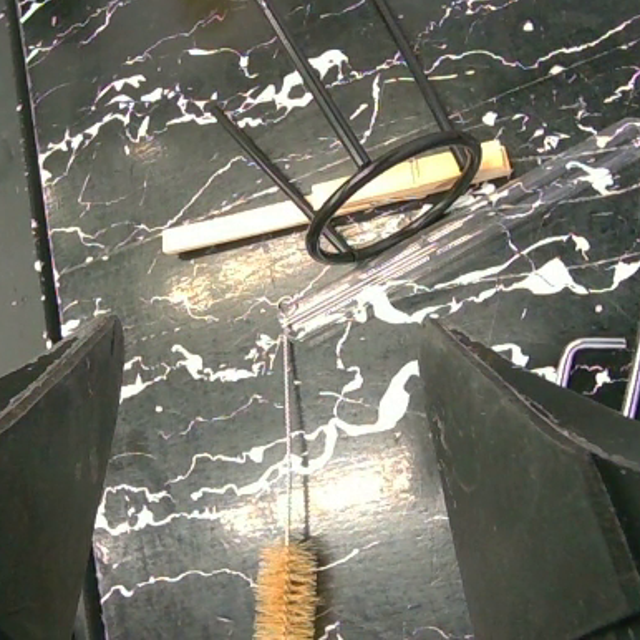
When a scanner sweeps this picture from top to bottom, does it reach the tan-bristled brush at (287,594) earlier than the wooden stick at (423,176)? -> No.
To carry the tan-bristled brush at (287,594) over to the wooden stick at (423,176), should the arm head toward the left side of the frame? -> No.
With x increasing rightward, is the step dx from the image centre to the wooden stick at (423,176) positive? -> Yes.
